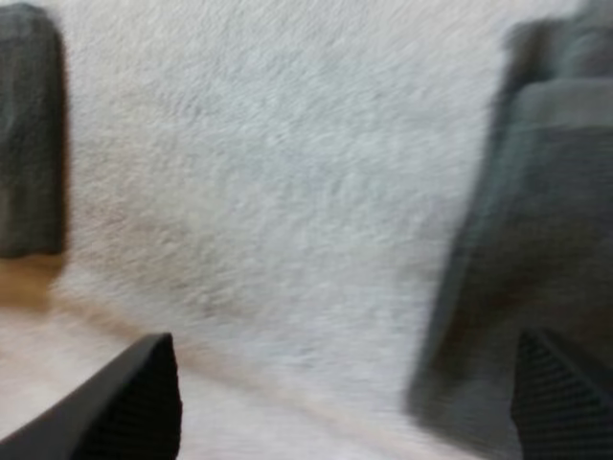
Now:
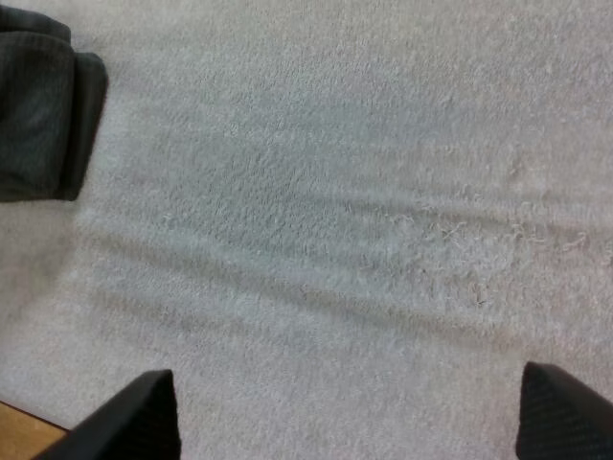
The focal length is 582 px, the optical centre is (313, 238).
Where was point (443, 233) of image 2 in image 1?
out of view
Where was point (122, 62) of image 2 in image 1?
[86, 58]
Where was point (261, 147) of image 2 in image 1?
[362, 226]
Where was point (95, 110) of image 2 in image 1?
[65, 148]
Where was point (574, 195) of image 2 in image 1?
out of view
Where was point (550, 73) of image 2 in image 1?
out of view
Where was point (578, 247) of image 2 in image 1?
out of view
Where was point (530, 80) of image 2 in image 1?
out of view
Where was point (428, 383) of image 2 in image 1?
out of view
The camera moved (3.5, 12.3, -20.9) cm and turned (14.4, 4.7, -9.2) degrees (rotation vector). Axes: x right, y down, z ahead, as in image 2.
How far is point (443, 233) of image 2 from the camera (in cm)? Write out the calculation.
Same point in image 1: out of view, so can't triangulate
Estimated depth: about 35.0 cm
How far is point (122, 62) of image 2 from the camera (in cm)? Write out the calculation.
Same point in image 1: (86, 58)
Lens distortion: small
With the camera's turn undone = (86, 58) rotated by (-14.4, -4.7, 9.2) degrees = (63, 169)
Shift in y = 169 - 62 = 107 px
Pixels from centre = 169 - 238 = -69 px
Depth = (focal length * move down - pixels from centre * move ahead) / shift = (582 * 12.3 - (-69) * (-20.9)) / 107 = (7158.6 - 1442.1) / 107 = 5716.5 / 107 = 53.4 cm
